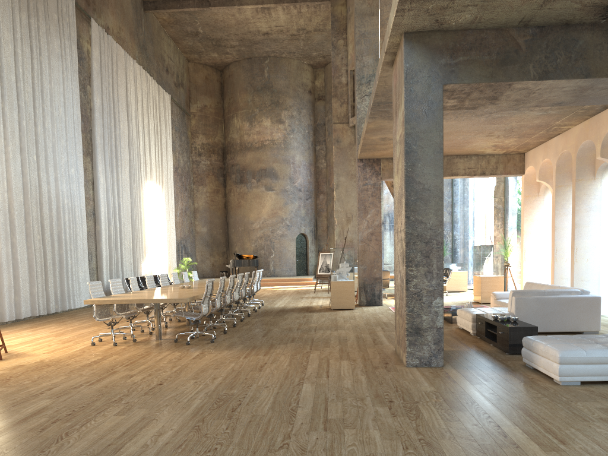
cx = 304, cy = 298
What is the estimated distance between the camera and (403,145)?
6086 millimetres

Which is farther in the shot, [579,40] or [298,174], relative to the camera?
[298,174]

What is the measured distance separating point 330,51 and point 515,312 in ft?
71.7

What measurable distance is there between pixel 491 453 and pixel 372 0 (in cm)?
1302

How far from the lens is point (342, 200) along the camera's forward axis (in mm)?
20558

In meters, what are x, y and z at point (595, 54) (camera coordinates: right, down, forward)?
(3.26, -2.72, 5.82)

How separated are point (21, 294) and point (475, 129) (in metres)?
10.5

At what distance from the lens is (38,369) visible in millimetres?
6583

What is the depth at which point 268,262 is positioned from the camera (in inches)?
1078

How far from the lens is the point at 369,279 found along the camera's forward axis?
13.8 meters

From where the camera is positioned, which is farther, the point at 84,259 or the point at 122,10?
the point at 122,10

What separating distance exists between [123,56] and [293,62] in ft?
36.6

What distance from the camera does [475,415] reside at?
4.30 m

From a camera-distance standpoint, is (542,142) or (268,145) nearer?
(542,142)

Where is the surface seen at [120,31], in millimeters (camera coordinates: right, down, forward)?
(-6435, -9393, 18330)

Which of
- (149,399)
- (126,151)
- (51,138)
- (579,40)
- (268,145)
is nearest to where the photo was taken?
(149,399)

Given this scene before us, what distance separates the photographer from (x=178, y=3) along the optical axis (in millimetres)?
20520

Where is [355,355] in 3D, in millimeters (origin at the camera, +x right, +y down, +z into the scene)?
(697, 770, 6997)

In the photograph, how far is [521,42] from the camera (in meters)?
5.86

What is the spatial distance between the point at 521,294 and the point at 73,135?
12.4m

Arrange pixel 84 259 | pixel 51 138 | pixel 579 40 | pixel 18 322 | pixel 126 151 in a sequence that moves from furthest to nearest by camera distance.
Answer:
pixel 126 151
pixel 84 259
pixel 51 138
pixel 18 322
pixel 579 40

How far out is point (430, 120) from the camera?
598cm

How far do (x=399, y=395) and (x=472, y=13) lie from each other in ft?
13.3
